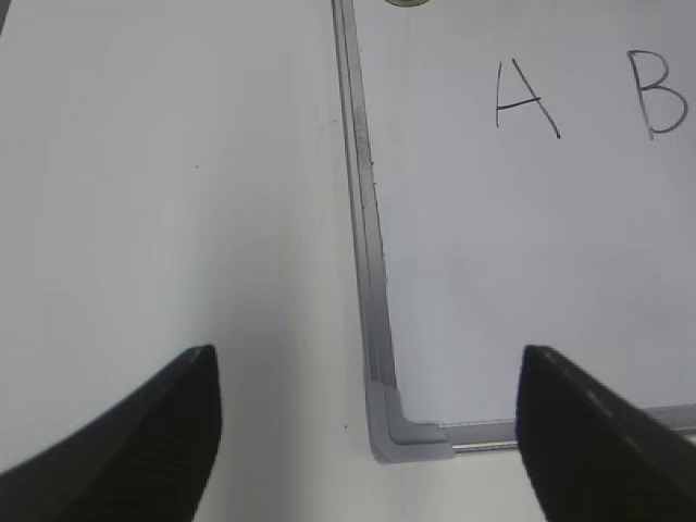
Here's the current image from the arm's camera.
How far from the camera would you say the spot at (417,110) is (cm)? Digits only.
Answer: 44.0
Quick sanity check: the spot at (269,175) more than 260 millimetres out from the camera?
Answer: Yes.
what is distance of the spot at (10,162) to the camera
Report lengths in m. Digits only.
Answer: 0.434
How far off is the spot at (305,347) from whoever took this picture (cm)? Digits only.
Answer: 35.9
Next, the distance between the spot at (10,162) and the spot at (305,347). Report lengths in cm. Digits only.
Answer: 28.7
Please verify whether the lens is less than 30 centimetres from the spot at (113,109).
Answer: No.
